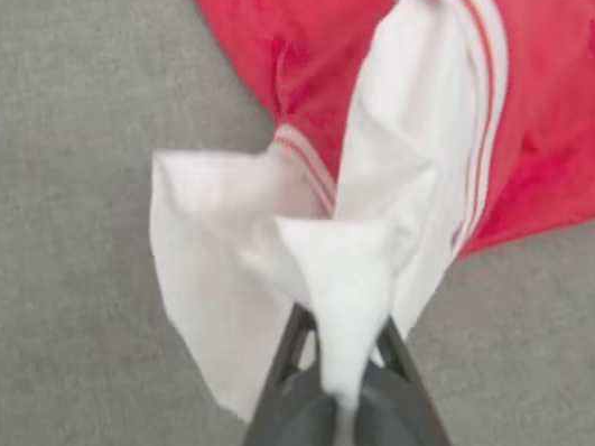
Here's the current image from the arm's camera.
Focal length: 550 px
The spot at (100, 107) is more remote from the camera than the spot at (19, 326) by 2.8 centimeters.
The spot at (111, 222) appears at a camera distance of 19.6 centimeters.
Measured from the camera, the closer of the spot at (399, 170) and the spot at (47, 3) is the spot at (399, 170).
